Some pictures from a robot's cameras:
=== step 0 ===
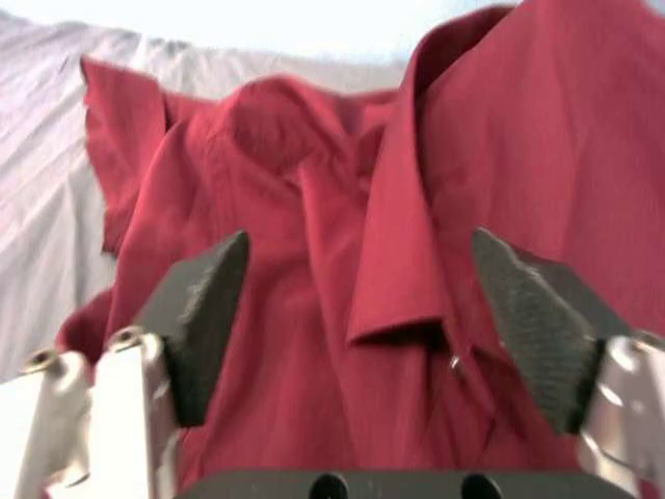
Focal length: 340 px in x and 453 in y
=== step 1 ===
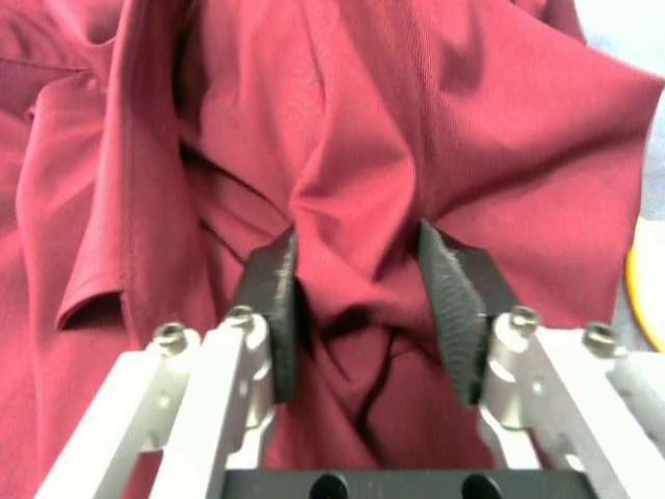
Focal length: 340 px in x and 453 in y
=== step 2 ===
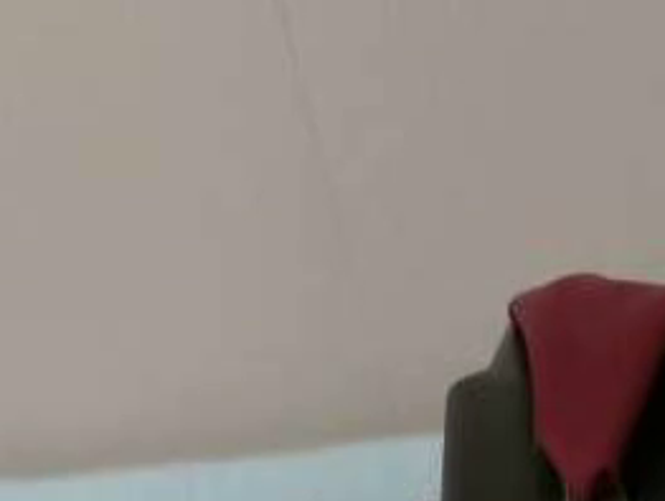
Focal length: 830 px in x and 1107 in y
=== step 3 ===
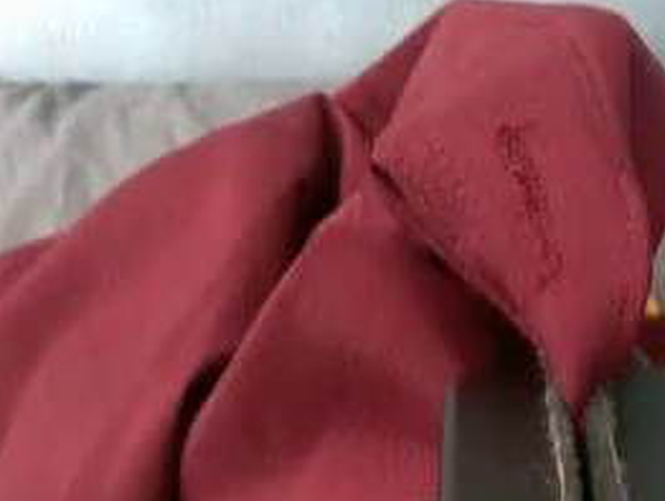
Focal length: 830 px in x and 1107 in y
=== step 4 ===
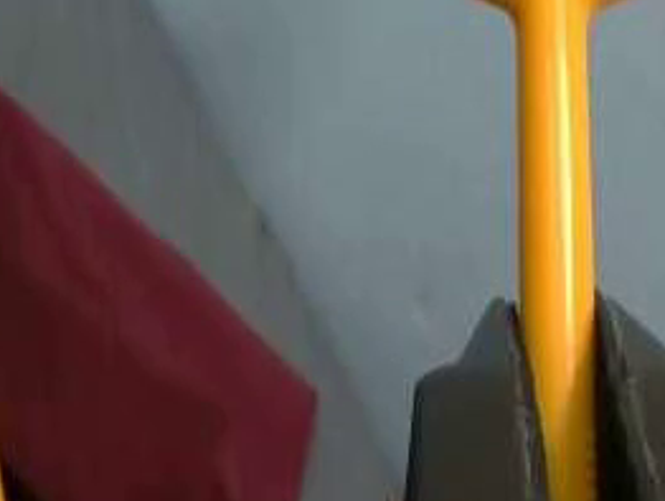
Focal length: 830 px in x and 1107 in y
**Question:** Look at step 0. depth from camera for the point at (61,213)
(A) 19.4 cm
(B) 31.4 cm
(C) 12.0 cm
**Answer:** (B) 31.4 cm

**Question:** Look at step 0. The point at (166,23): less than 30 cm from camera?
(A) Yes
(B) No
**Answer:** (B) No

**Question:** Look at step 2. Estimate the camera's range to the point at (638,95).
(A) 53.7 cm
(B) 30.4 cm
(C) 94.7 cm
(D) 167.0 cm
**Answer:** (A) 53.7 cm

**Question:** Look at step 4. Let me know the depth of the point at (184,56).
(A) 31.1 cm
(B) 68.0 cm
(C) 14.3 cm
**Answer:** (B) 68.0 cm

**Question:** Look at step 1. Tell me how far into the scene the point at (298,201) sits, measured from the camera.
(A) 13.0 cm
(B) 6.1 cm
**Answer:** (A) 13.0 cm

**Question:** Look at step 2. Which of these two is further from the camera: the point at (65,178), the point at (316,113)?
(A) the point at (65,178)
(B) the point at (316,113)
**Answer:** (A) the point at (65,178)

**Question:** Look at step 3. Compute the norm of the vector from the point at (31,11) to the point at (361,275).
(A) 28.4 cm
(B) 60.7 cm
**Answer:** (B) 60.7 cm

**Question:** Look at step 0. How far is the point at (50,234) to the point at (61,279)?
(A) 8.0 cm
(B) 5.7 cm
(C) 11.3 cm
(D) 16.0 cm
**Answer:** (B) 5.7 cm

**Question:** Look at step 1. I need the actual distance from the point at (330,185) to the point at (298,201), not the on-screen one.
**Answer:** 1.3 cm

